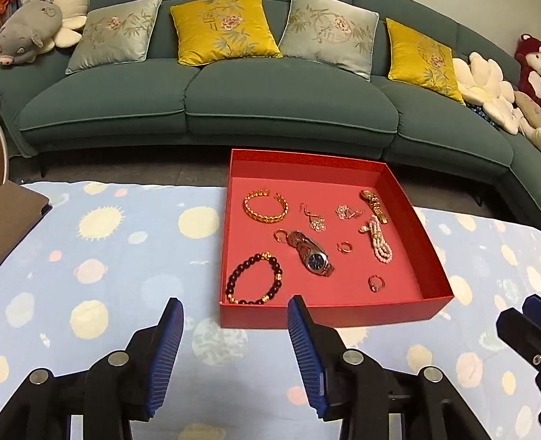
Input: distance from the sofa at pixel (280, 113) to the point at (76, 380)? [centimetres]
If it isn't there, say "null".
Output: 83.4 centimeters
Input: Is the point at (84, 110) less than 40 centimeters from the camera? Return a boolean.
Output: false
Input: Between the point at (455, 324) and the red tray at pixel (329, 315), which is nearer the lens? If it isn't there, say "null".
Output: the red tray at pixel (329, 315)
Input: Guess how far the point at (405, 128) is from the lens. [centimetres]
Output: 84.6 centimeters
